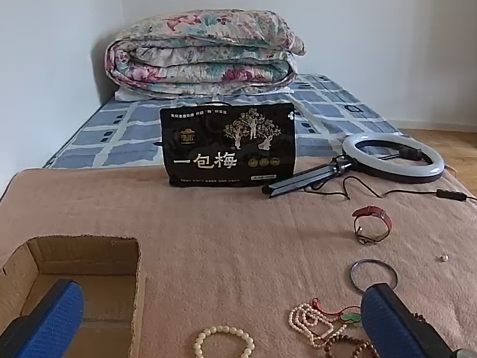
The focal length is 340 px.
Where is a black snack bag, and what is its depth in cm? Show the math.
Position in the image: (213, 144)
Edge pixels: (162, 146), (295, 143)
Apparent size = √((295 - 162)² + (146 - 143)²) = 133 px
True size ≈ 23.7 cm
Depth = focal length × true size / apparent size = 340 × 23.7 / 133 = 60.6 cm
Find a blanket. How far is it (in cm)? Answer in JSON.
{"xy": [197, 52], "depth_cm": 117.5}
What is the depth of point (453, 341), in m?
0.297
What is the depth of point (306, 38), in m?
1.585
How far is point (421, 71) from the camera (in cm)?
165.5
